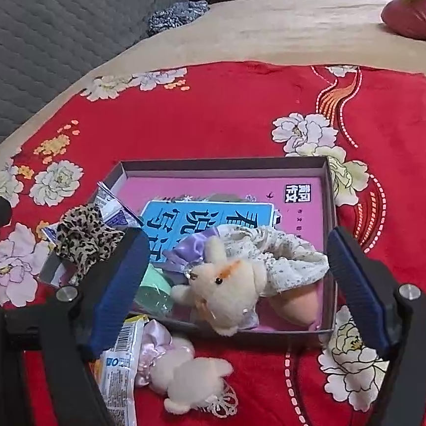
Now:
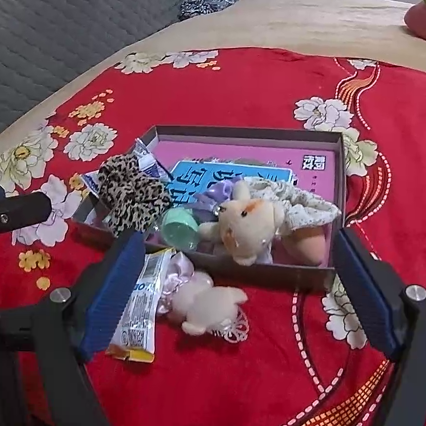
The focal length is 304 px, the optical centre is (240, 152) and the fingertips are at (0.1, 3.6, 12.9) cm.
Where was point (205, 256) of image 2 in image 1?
[181, 324]
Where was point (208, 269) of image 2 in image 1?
[188, 334]
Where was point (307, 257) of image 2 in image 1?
[297, 318]
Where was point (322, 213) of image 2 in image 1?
[311, 268]
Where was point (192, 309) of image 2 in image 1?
[173, 385]
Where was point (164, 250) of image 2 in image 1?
[136, 317]
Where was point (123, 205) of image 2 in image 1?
[85, 268]
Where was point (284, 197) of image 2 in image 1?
[266, 248]
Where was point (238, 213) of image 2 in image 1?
[212, 280]
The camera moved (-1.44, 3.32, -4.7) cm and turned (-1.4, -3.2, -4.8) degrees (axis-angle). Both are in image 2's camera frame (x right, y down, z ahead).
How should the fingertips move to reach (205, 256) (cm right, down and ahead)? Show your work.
Same point in image 1: (181, 324)
Lens distortion: too large to triangulate
Depth by eye ≈ 26.4 cm
Right of the camera ≈ -3.2 cm
Down from the camera ≈ 9.5 cm
Offset = (right, down, depth) - fingertips = (-3.2, 9.5, 26.4) - (0.1, 3.6, 12.9) = (-3.3, 5.9, 13.5) cm
If I closed now, would that point be between the fingertips? no
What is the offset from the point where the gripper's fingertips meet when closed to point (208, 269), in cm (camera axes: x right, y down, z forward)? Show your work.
Same point in image 1: (188, 334)
Lens distortion: too large to triangulate
Depth by eye ≈ 27.5 cm
Right of the camera ≈ -3.1 cm
Down from the camera ≈ 11.3 cm
Offset = (right, down, depth) - fingertips = (-3.1, 11.3, 27.5) - (0.1, 3.6, 12.9) = (-3.2, 7.7, 14.6) cm
If I closed now, would that point be between the fingertips? no
